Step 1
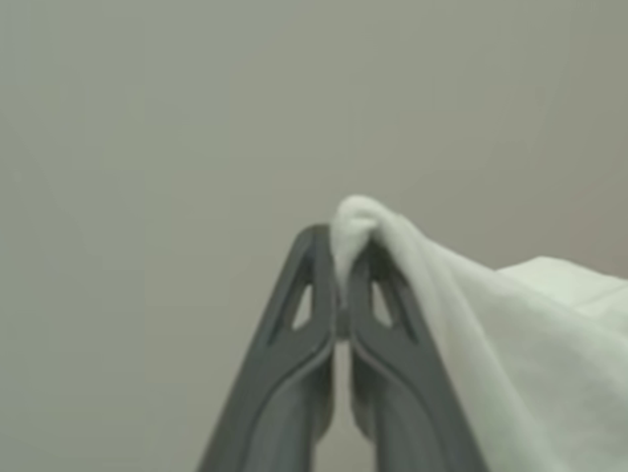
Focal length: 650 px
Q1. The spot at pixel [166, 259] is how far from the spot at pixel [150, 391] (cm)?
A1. 8.0

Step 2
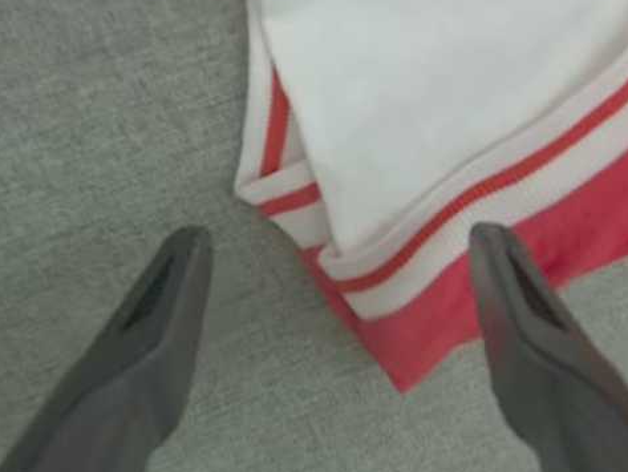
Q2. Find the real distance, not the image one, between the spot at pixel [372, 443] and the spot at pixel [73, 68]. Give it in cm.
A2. 10.5

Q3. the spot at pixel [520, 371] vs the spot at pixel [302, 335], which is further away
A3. spot at pixel [302, 335]

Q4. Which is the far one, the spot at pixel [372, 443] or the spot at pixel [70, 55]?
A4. spot at pixel [372, 443]

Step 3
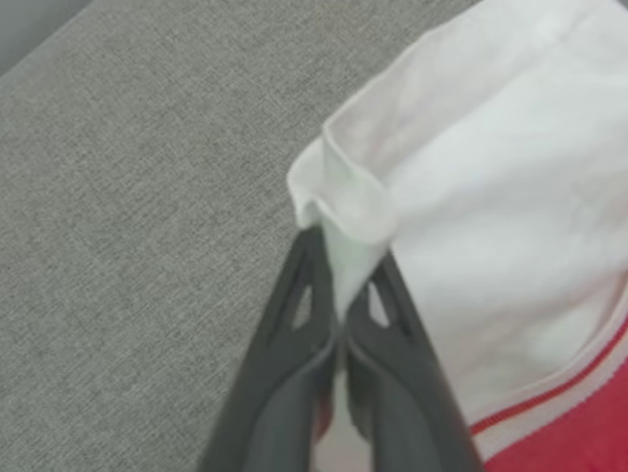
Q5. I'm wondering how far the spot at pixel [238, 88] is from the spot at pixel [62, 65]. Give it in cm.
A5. 8.3

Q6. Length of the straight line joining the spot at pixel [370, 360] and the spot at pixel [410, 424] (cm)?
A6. 1.1

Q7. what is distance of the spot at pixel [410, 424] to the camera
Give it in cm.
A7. 7.2

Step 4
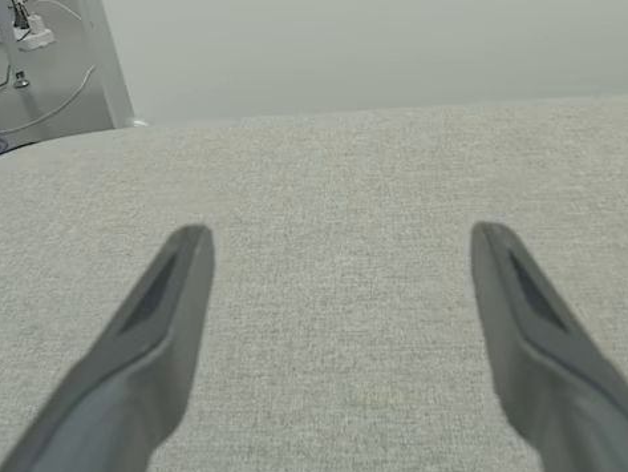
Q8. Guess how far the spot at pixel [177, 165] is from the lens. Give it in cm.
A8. 41.6

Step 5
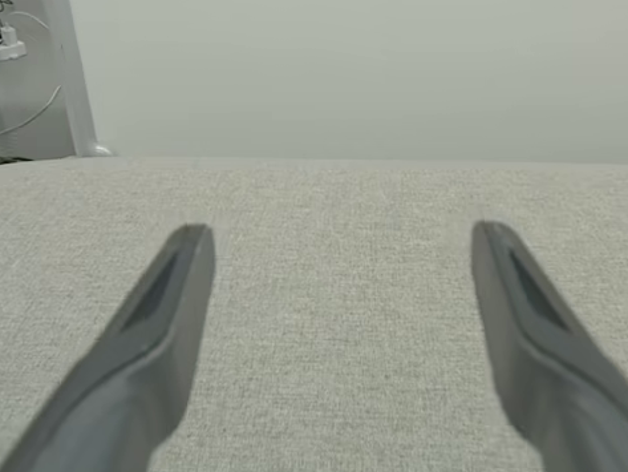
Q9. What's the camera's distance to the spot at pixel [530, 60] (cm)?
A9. 64.4

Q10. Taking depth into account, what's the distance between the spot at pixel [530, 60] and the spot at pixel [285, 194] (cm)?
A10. 36.4

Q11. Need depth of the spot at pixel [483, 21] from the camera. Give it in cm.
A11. 62.7

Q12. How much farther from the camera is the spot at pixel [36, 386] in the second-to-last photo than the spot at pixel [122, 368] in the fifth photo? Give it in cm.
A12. 19.9

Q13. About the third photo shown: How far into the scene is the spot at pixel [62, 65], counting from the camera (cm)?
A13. 25.7

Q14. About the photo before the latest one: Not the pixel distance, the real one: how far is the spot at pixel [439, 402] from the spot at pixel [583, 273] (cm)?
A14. 9.3

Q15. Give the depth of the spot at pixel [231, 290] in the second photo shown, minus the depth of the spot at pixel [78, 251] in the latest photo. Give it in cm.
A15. -23.0

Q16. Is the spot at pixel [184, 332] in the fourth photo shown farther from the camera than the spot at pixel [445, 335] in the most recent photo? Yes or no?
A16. No.

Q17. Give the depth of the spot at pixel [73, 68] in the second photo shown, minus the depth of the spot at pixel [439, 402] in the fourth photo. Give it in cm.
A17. -12.5

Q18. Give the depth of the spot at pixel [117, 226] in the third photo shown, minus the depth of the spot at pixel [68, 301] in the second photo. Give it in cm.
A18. 8.9

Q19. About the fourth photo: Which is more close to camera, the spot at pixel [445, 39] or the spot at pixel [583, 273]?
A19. spot at pixel [583, 273]

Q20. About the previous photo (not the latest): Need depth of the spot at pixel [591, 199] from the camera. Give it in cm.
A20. 32.3

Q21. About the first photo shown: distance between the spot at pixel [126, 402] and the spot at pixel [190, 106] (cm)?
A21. 17.3

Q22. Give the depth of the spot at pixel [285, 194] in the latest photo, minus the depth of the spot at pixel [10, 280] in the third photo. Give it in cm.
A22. 19.4

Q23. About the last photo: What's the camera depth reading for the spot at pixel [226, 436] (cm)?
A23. 25.6

